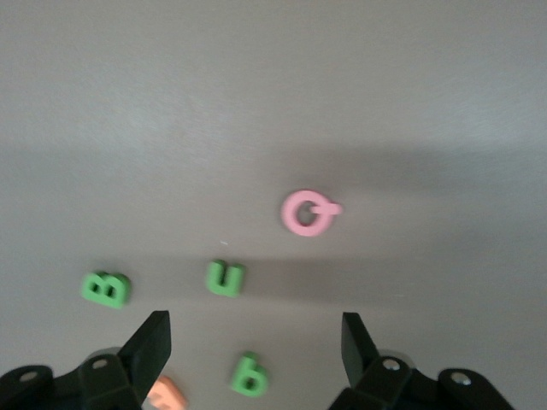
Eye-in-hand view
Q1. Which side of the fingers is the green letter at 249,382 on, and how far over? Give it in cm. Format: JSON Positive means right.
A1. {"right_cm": -1}

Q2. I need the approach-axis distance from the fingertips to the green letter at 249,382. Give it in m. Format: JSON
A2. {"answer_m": 0.09}

